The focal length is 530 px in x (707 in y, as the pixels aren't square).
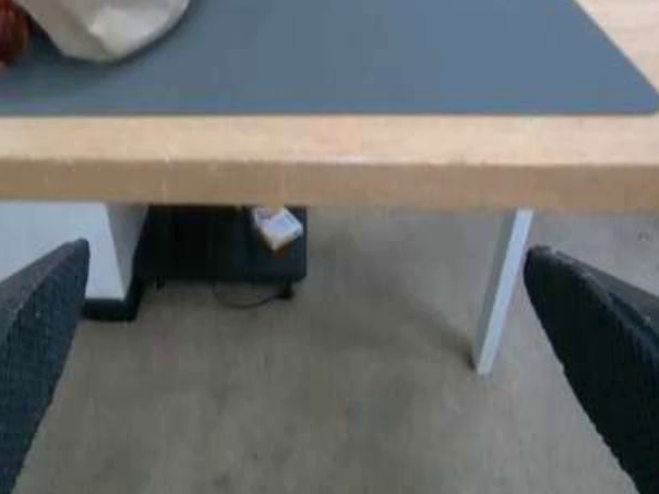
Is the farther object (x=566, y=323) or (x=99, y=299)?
(x=99, y=299)

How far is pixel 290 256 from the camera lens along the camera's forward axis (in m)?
1.25

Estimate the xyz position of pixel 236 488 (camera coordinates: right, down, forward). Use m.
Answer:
(-0.170, 0.328, 0.946)

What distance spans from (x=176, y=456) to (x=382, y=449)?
38.9 cm

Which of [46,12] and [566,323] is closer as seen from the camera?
[566,323]

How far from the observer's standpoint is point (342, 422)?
105.1cm

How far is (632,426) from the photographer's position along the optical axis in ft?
0.32

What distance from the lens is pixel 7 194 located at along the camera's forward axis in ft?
0.84

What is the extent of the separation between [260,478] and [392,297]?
478 mm

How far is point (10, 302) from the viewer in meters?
0.08

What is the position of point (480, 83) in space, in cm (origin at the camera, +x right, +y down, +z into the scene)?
(7.9, -6.5, 28.9)

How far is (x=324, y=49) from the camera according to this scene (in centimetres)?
32.5

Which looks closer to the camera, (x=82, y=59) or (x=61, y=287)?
(x=61, y=287)

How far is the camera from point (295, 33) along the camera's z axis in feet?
1.12

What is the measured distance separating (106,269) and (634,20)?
1.04 meters

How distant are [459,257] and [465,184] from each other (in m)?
1.17

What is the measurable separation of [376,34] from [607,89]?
5.08 inches

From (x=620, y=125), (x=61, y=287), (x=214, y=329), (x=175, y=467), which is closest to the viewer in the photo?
(x=61, y=287)

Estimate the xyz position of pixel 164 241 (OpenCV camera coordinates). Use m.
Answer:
(-0.397, -0.009, 1.231)

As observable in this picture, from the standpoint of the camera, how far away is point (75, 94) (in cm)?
29.0

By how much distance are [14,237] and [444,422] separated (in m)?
0.94

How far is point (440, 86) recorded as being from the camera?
0.29 m

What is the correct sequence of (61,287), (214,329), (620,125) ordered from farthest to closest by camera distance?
1. (214,329)
2. (620,125)
3. (61,287)
